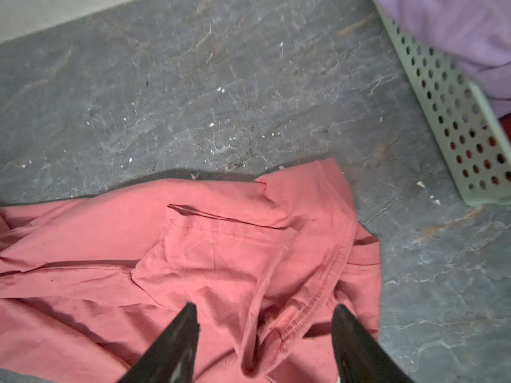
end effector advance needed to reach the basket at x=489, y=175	11 centimeters
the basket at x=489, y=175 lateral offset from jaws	right by 20 centimeters
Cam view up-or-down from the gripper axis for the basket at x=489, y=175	up
